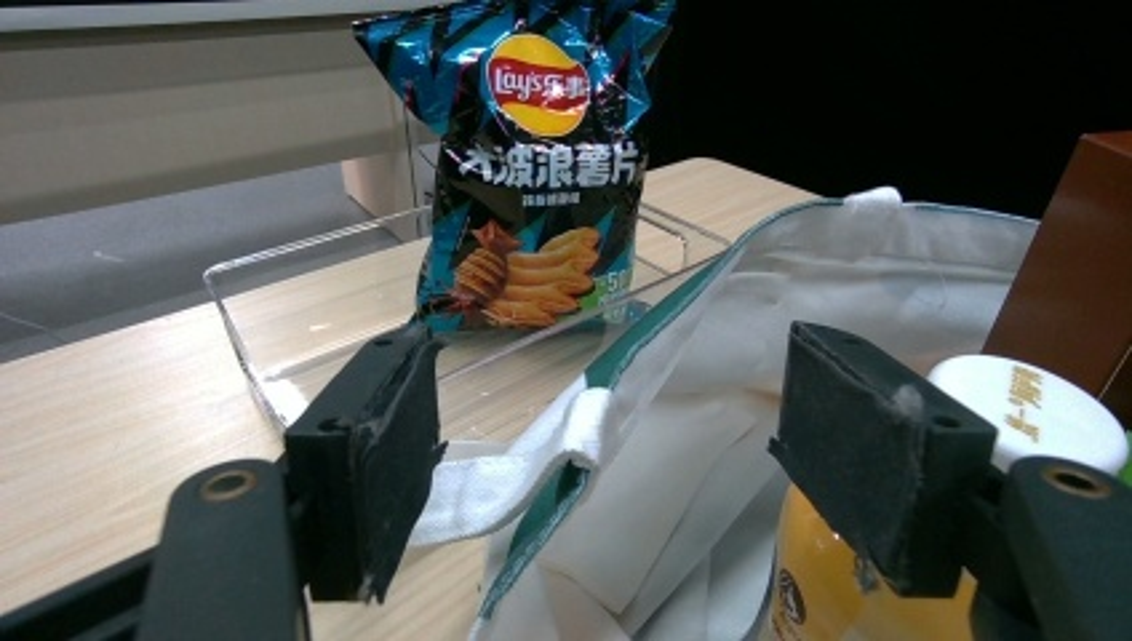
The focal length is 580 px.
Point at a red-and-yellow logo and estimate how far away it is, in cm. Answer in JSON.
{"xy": [535, 78], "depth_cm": 30.5}
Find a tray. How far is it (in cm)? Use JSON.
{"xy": [319, 292], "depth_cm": 42.4}
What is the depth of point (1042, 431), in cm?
9.6
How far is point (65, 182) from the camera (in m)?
1.187
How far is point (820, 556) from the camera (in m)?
0.122
